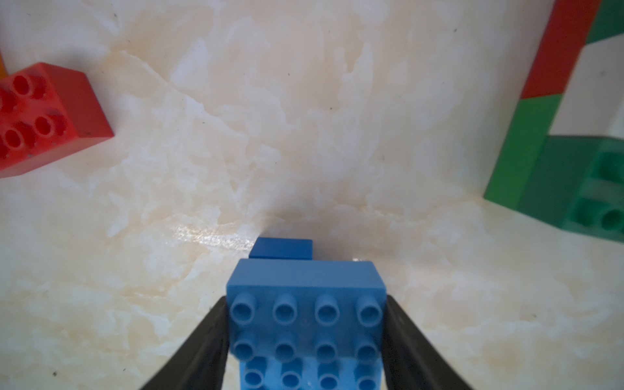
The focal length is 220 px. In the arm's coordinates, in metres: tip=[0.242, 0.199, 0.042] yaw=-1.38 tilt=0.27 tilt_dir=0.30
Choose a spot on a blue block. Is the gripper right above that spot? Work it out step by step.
Blue block: pixel (306, 309)
Where the gripper would land: (306, 313)
Error right in the picture ~ 0.000 m
Error up in the picture ~ 0.012 m
Picture right, in the arm's axes = (cos(yaw), sin(yaw)) = (cos(-1.38), sin(-1.38)) = (0.190, -0.982)
Picture up, in the arm's axes = (-sin(yaw), cos(yaw)) = (0.982, 0.190)
Move = error right * picture right + error up * picture up = 0.000 * (0.190, -0.982) + 0.012 * (0.982, 0.190) = (0.012, 0.002) m
Goal = tip + move = (0.242, 0.199) + (0.012, 0.002) = (0.254, 0.201) m
Distance to move = sqrt(0.012**2 + 0.002**2) = 0.012 m
Lined up (within 0.02 m)? 0.012 < 0.02, so yes
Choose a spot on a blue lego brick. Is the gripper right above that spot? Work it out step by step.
Blue lego brick: pixel (269, 248)
Where the gripper would land: (306, 313)
Error right in the picture ~ -0.020 m
Error up in the picture ~ 0.019 m
Picture right, in the arm's axes = (cos(yaw), sin(yaw)) = (cos(-1.38), sin(-1.38)) = (0.190, -0.982)
Picture up, in the arm's axes = (-sin(yaw), cos(yaw)) = (0.982, 0.190)
Move = error right * picture right + error up * picture up = -0.020 * (0.190, -0.982) + 0.019 * (0.982, 0.190) = (0.015, 0.023) m
Goal = tip + move = (0.242, 0.199) + (0.015, 0.023) = (0.257, 0.222) m
Distance to move = sqrt(0.015**2 + 0.023**2) = 0.027 m
Lined up (within 0.02 m)? 0.027 >= 0.02, so no
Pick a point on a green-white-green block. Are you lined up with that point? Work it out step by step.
Green-white-green block: pixel (536, 110)
Where the gripper would land: (306, 313)
Error right in the picture ~ 0.100 m
Error up in the picture ~ 0.081 m
Picture right, in the arm's axes = (cos(yaw), sin(yaw)) = (cos(-1.38), sin(-1.38)) = (0.190, -0.982)
Picture up, in the arm's axes = (-sin(yaw), cos(yaw)) = (0.982, 0.190)
Move = error right * picture right + error up * picture up = 0.100 * (0.190, -0.982) + 0.081 * (0.982, 0.190) = (0.099, -0.083) m
Goal = tip + move = (0.242, 0.199) + (0.099, -0.083) = (0.341, 0.116) m
Distance to move = sqrt(0.099**2 + (-0.083)**2) = 0.129 m
Lined up (within 0.02 m)? 0.129 >= 0.02, so no
